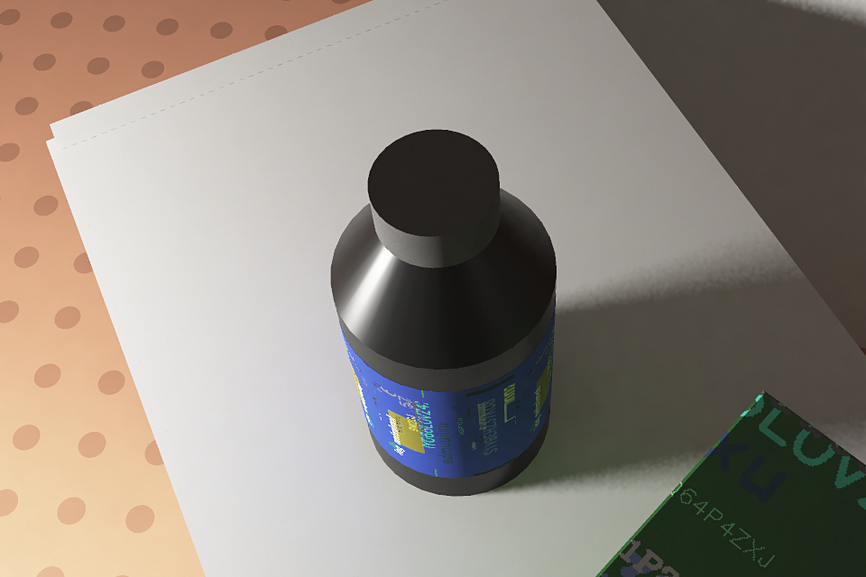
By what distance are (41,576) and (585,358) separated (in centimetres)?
40.5

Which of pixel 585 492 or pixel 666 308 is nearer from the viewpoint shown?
pixel 585 492

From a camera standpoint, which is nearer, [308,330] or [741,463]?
[741,463]

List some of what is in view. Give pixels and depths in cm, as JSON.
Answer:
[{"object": "bottle", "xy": [447, 315], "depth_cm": 27.7}]

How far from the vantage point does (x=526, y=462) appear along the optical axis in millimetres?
356

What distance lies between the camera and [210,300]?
15.65 inches

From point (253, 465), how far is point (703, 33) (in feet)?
0.888

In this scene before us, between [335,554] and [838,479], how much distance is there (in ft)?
0.494

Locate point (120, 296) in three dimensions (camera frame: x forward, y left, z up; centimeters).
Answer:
(40.1, 10.7, -0.3)

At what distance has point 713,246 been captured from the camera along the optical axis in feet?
1.297

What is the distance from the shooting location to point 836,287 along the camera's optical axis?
0.638 meters

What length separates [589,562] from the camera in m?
0.343

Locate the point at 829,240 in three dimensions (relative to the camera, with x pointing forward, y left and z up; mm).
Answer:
(603, -204, 25)

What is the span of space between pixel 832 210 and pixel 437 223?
1.240ft

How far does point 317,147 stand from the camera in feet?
1.405

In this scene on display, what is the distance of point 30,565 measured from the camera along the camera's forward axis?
25.72 inches

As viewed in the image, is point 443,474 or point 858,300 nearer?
point 443,474

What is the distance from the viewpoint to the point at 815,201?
22.78 inches
